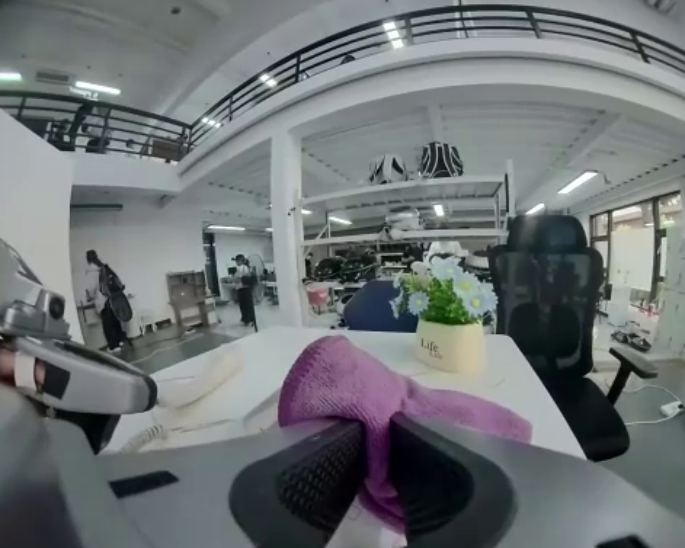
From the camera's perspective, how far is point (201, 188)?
3.635 meters

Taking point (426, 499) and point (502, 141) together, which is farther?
point (502, 141)

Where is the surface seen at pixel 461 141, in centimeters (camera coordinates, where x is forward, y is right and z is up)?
(249.0, 150.8, 183.6)

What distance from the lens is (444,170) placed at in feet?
5.307

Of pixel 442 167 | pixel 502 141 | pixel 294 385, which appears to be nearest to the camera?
pixel 294 385

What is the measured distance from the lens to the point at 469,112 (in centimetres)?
188.6

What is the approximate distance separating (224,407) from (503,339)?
54.3cm

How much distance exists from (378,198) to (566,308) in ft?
6.229

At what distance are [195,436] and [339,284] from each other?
6.154ft

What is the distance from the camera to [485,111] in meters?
1.797

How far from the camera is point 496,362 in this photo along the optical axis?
0.295 m

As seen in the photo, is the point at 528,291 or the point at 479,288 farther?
the point at 528,291

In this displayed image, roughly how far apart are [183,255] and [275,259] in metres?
3.441

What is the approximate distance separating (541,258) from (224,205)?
584.2 cm

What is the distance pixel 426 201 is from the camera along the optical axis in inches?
87.82

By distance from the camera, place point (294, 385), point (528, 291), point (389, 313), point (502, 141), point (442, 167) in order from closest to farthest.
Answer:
point (294, 385) → point (528, 291) → point (389, 313) → point (442, 167) → point (502, 141)

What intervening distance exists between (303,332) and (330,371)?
1.823 ft

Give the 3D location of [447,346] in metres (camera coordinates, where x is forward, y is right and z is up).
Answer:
(0.300, 0.161, -0.111)

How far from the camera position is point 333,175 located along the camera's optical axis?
398.3 cm

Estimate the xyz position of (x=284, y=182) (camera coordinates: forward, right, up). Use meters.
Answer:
(2.231, -0.608, 0.942)

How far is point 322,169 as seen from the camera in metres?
3.734

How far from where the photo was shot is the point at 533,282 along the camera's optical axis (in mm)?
722

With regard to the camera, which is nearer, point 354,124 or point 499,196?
point 499,196
